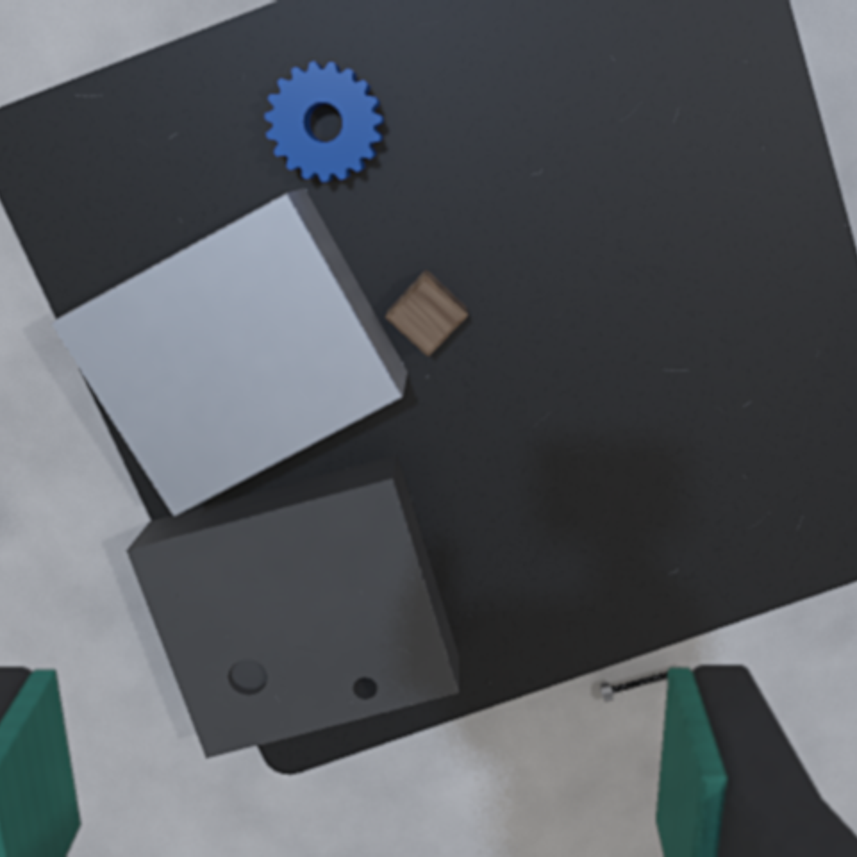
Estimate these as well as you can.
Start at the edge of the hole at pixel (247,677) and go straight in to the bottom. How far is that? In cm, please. 0.6 cm.
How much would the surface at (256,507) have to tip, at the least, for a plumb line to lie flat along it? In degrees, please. 1 degree.
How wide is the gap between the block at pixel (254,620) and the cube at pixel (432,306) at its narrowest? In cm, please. 5.0 cm.
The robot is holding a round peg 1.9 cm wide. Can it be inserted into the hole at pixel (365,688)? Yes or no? No.
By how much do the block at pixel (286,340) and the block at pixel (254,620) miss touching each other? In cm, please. 1.2 cm.
